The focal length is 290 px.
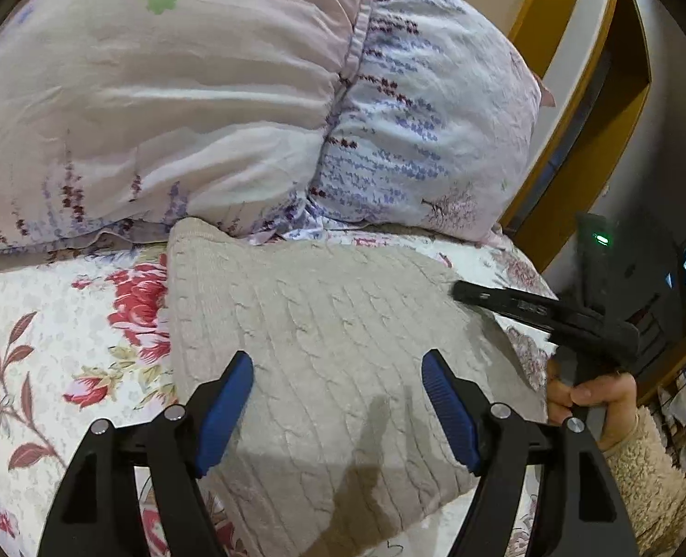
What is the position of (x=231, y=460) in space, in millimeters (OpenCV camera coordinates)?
(-44, 71, 89)

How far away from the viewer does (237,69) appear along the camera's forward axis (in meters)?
0.165

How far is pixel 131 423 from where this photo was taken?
0.114 m

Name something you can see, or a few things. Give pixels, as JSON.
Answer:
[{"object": "beige cable-knit sweater", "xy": [321, 297]}, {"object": "floral bedspread", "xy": [39, 328]}]

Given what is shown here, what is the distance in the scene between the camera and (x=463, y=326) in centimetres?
21.9

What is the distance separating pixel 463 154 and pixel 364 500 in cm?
39.6

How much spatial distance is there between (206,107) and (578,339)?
0.319 meters

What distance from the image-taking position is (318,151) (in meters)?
0.284

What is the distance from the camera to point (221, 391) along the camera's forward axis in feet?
0.273

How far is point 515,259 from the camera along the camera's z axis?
0.566m

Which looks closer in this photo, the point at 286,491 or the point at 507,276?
the point at 286,491

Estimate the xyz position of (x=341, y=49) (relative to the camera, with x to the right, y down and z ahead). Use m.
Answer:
(0.000, -0.241, 0.227)

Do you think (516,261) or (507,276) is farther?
(516,261)

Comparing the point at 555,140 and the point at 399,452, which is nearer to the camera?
the point at 399,452

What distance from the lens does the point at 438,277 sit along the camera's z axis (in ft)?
0.871

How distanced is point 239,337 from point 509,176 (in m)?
0.486

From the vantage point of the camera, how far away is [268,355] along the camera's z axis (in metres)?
0.129

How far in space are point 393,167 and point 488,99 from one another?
19.1 centimetres
